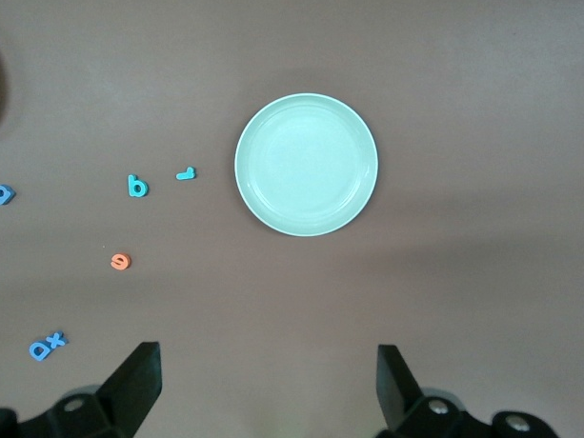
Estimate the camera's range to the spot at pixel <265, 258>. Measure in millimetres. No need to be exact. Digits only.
567
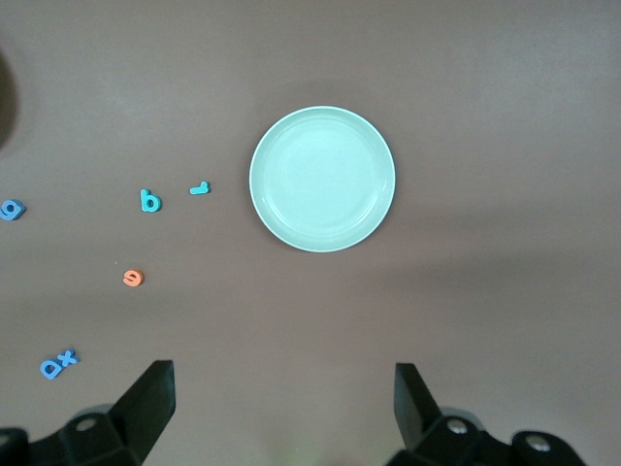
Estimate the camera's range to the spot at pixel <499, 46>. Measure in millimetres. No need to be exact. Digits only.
493
